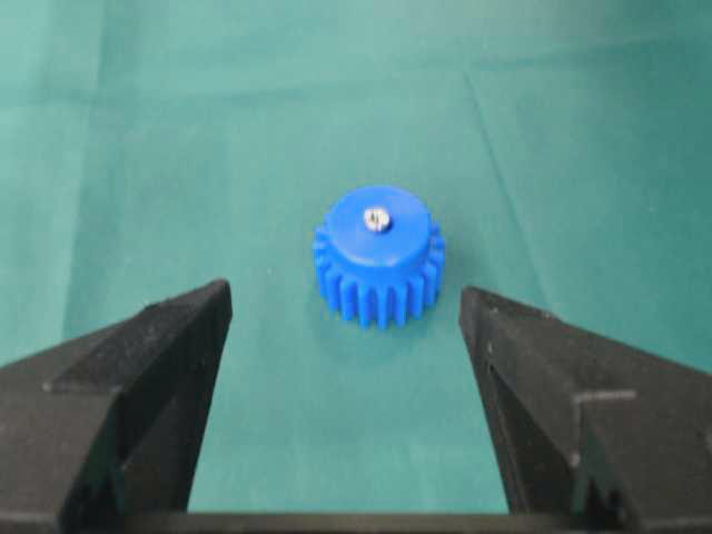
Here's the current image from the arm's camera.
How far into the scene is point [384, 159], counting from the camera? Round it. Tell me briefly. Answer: 42 centimeters.
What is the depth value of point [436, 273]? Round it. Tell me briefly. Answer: Estimated at 35 centimeters.
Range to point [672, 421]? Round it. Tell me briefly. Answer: Roughly 9 centimeters.
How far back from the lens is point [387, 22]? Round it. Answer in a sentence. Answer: I'd estimate 50 centimeters.
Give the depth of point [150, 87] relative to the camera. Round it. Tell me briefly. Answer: Estimated at 47 centimeters.
